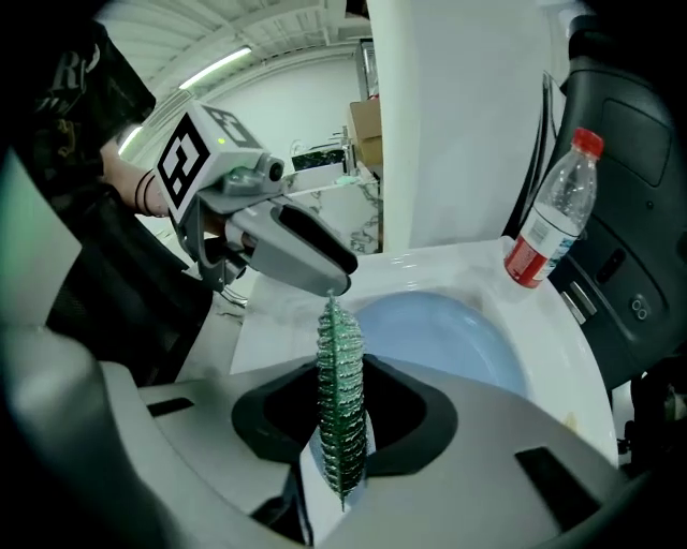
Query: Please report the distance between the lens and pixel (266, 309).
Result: I'd say 21.9 cm.
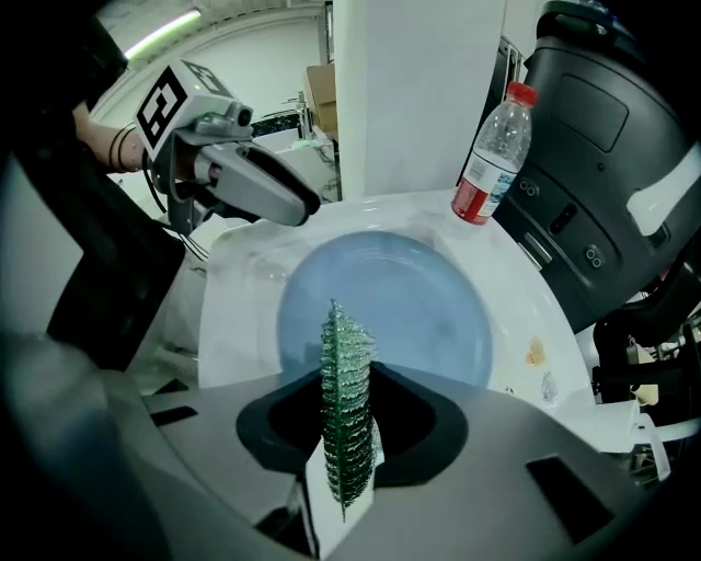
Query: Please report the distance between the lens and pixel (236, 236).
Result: I'd say 22.2 cm.
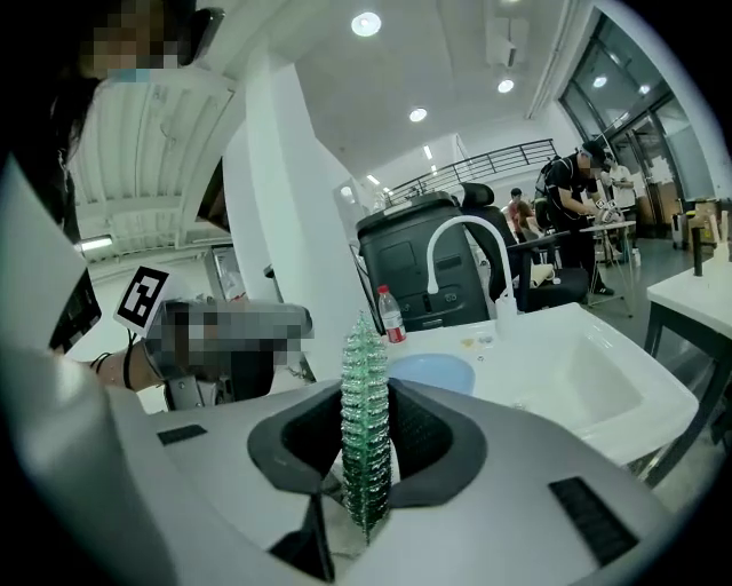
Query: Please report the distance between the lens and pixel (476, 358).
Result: I'd say 40.8 cm.
